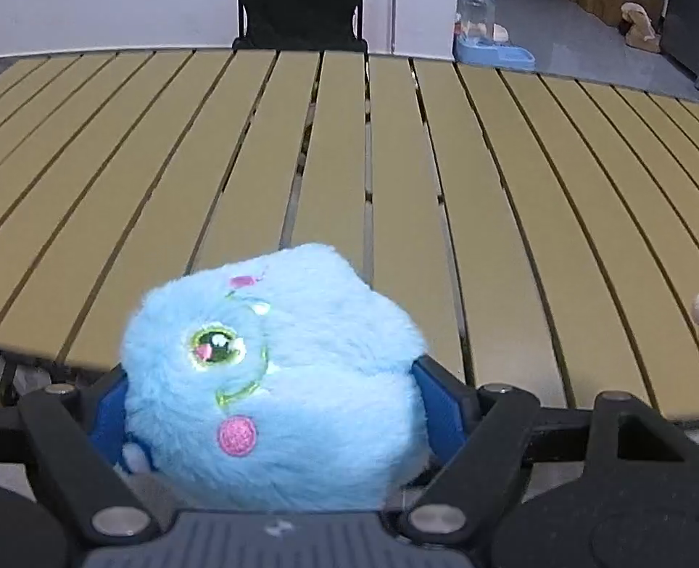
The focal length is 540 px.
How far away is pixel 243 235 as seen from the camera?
0.388 m

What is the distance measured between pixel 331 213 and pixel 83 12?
189.5 cm

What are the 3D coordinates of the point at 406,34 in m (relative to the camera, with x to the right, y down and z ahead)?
(0.220, -0.875, 1.772)

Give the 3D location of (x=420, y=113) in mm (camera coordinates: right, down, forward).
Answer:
(80, -181, 561)

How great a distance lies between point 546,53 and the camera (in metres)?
2.371

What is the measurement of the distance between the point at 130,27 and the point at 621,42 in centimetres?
268.5

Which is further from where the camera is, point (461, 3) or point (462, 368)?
point (461, 3)

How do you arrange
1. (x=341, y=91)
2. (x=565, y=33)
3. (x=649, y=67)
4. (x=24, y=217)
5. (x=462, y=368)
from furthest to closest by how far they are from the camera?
(x=565, y=33)
(x=649, y=67)
(x=341, y=91)
(x=24, y=217)
(x=462, y=368)

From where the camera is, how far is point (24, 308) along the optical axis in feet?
1.032

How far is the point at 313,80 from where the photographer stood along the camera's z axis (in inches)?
24.12

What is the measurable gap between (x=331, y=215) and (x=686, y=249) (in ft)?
1.025

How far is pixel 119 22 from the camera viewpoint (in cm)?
173.7

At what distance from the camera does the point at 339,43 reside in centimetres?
131.9

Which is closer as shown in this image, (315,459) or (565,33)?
(315,459)

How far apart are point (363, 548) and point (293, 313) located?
0.259 ft

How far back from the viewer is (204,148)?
0.480 m

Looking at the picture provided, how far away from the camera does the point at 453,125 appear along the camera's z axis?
0.542m

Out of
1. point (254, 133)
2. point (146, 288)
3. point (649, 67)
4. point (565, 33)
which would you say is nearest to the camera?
point (146, 288)

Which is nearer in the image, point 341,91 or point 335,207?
point 335,207

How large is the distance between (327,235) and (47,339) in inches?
8.21

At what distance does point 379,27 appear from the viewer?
1756 mm

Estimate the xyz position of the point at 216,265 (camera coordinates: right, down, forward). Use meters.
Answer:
(-0.091, -0.012, 0.362)
